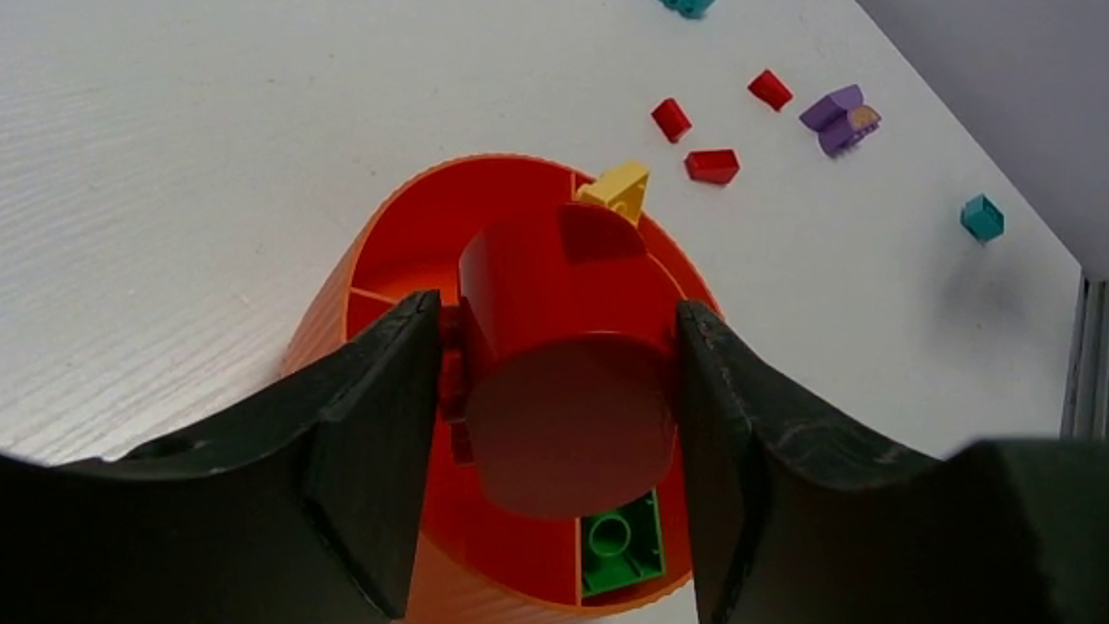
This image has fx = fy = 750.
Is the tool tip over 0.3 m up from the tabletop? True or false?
False.
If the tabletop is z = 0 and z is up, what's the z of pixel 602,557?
0.079 m.
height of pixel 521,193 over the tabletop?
0.079 m.
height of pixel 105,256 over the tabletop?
0.000 m.
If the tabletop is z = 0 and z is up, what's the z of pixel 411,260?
0.032 m.
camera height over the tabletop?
0.275 m.
